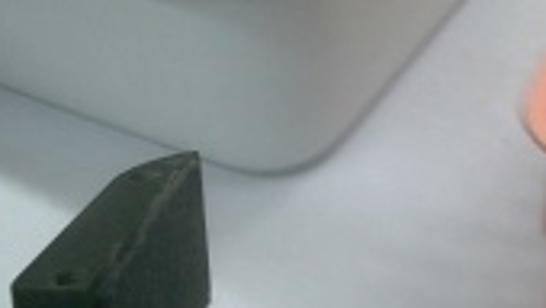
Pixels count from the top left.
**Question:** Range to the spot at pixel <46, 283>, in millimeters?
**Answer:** 71 millimeters

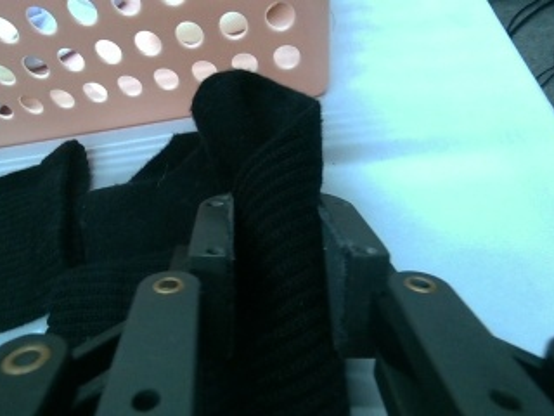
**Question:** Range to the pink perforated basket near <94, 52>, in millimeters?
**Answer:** 125 millimeters

